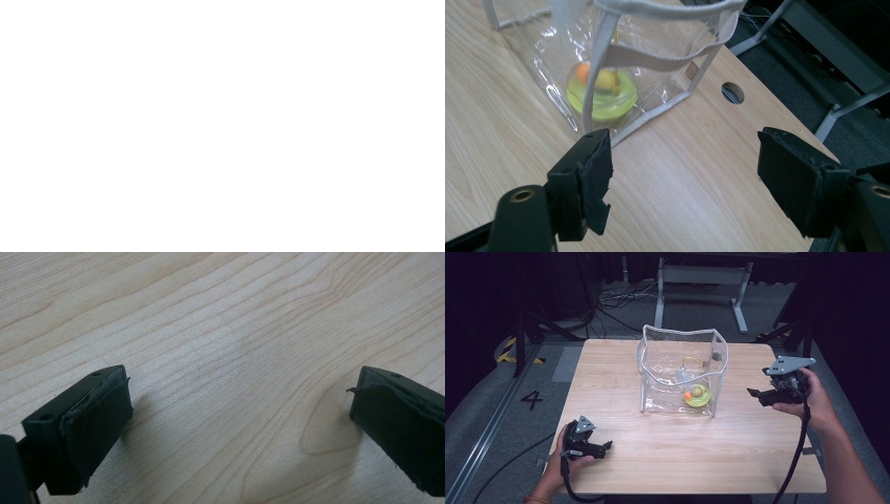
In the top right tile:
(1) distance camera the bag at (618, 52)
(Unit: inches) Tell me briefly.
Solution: From where the picture was taken, the bag at (618, 52) is about 6.4in away.
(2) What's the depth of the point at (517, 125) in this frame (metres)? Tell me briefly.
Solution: The point at (517, 125) lies at roughly 0.276m from the camera.
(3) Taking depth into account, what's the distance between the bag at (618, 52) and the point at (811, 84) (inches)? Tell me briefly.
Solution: A string stretched from the bag at (618, 52) to the point at (811, 84) would measure 74.5in.
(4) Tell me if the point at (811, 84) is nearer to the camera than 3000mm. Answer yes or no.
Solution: Yes
